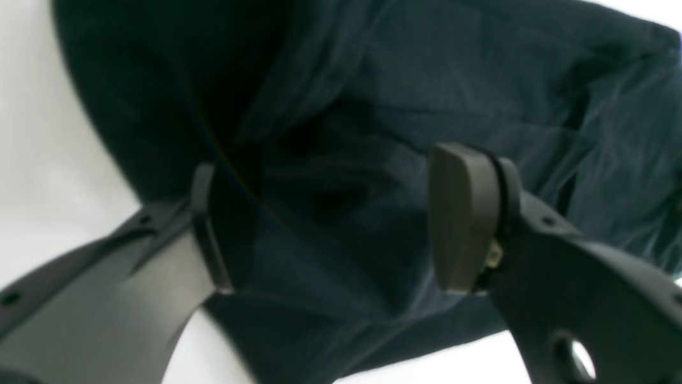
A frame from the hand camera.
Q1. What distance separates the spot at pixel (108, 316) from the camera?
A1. Roughly 6.4 cm from the viewpoint.

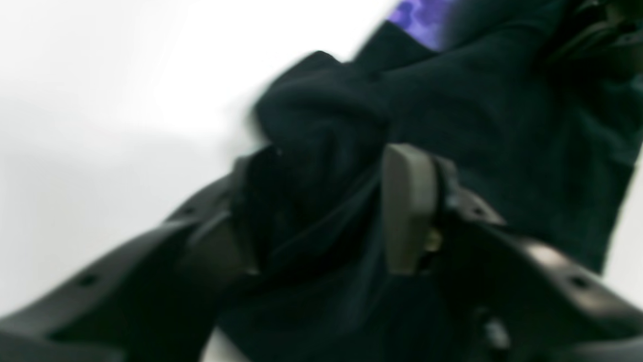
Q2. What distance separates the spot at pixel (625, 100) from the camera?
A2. Roughly 18.2 cm from the viewpoint.

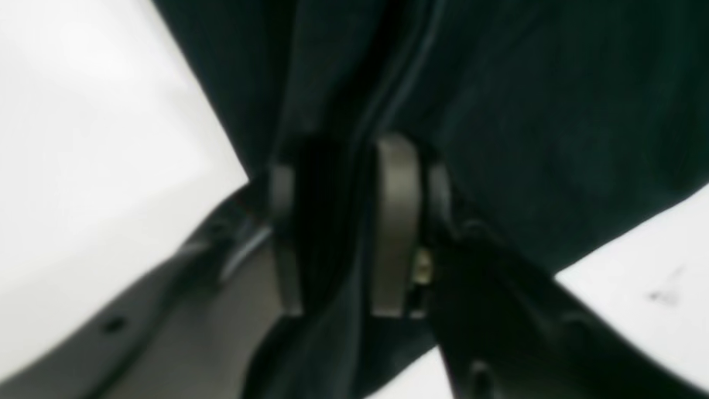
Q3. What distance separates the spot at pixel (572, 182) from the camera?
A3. Roughly 13.9 cm from the viewpoint.

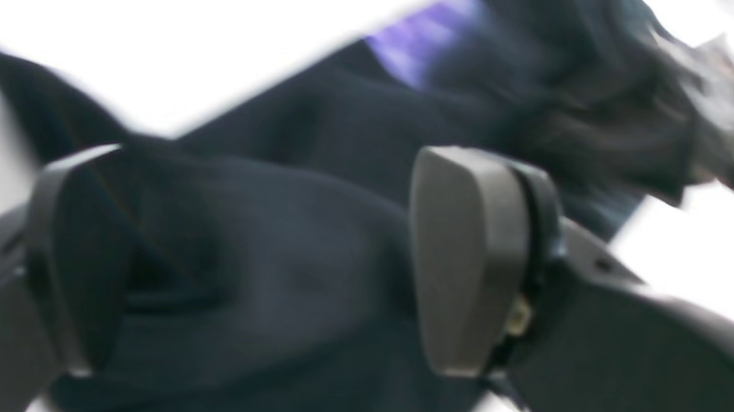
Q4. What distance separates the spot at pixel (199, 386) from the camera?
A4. Roughly 21.3 cm from the viewpoint.

